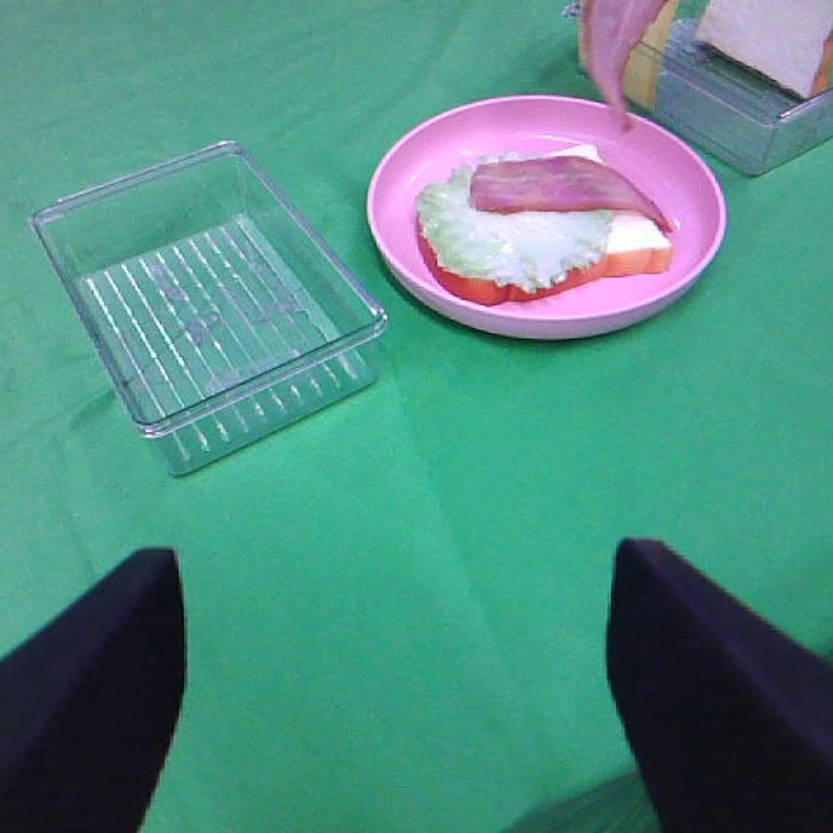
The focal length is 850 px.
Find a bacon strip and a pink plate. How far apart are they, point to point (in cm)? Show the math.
Bacon strip: pixel (547, 183), depth ≈ 52.1 cm
Pink plate: pixel (648, 155), depth ≈ 55.4 cm
Difference in the image plane ≈ 7.5 cm
Depth difference = 55.4 - 52.1 = 3.3 cm
Distance = sqrt(difference in the image plane^2 + depth difference^2) = sqrt(7.5^2 + 3.3^2) = 8.2 cm
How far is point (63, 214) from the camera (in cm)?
50.5
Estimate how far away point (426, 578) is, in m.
0.390
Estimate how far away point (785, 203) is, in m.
0.548
